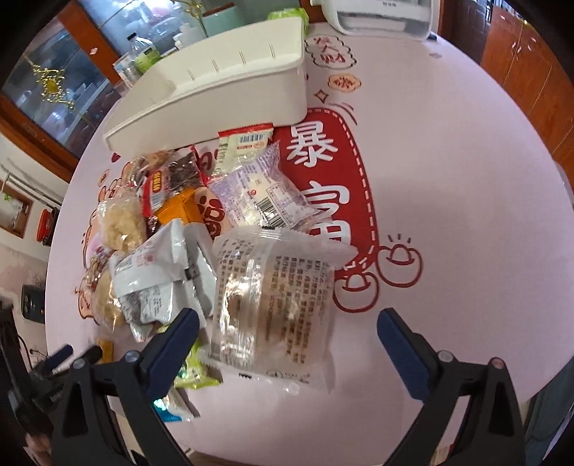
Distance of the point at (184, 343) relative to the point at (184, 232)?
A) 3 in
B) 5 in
B
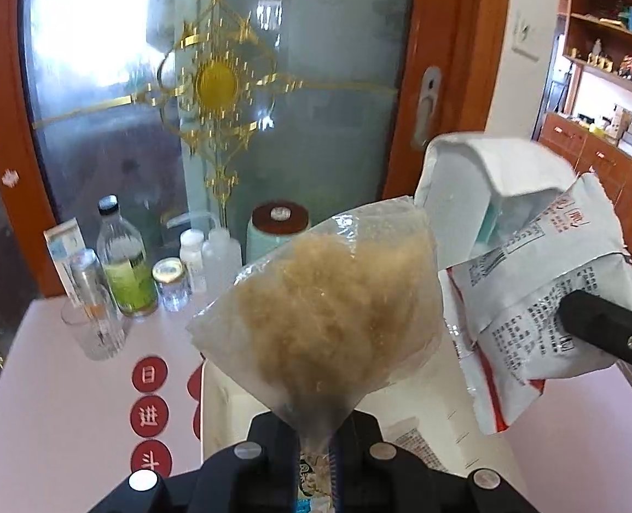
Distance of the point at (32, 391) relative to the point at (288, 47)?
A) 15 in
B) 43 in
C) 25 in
C
